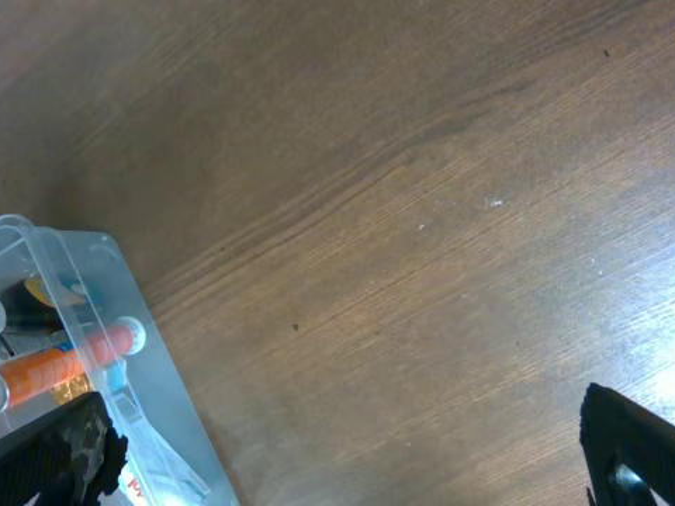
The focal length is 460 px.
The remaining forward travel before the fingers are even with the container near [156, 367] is 23.3 cm.
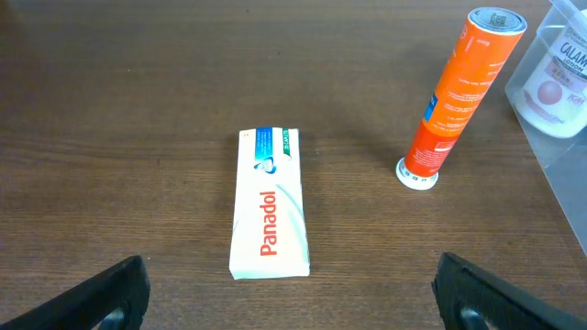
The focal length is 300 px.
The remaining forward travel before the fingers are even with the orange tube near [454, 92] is 10.8 cm.
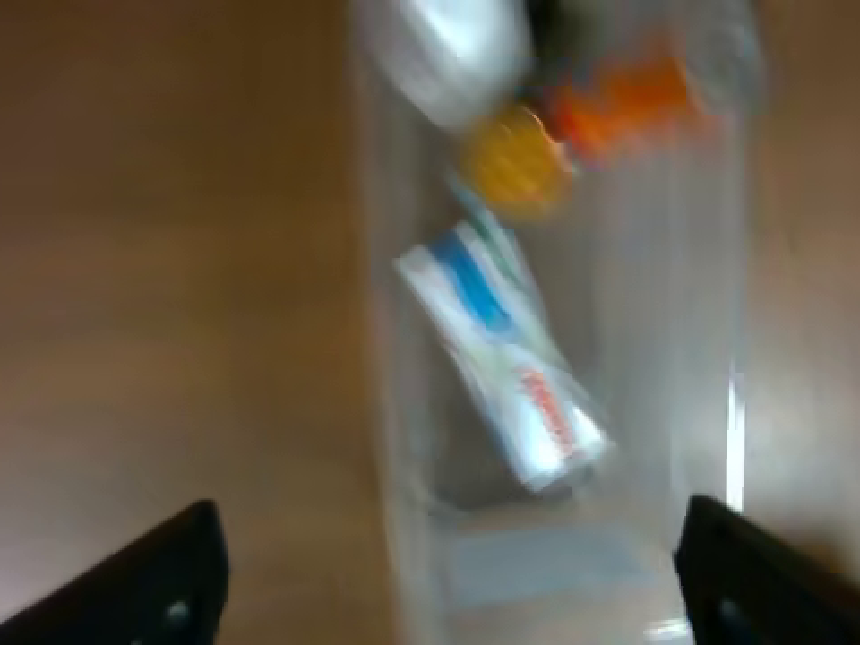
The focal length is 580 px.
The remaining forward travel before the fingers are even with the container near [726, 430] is 21.0 cm.
